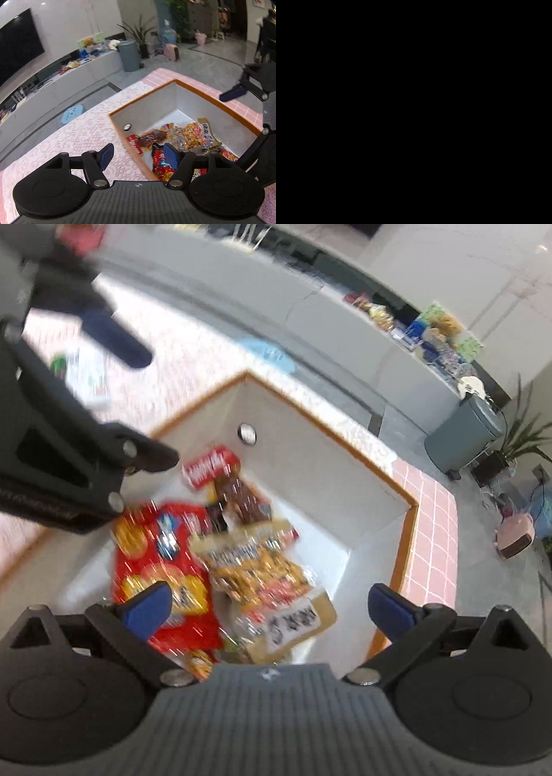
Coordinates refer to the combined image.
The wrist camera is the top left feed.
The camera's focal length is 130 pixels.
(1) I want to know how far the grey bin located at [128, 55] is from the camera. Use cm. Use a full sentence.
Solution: The grey bin located at [128, 55] is at a depth of 142.2 cm.
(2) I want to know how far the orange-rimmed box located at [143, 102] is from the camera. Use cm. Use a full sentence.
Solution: The orange-rimmed box located at [143, 102] is at a depth of 31.0 cm.
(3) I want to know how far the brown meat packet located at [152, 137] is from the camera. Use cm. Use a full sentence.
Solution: The brown meat packet located at [152, 137] is at a depth of 31.5 cm.
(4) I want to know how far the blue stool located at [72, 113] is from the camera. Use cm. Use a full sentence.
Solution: The blue stool located at [72, 113] is at a depth of 94.0 cm.
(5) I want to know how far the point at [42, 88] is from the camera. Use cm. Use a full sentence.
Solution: The point at [42, 88] is at a depth of 120.7 cm.
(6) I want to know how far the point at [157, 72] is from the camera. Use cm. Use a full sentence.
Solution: The point at [157, 72] is at a depth of 60.0 cm.
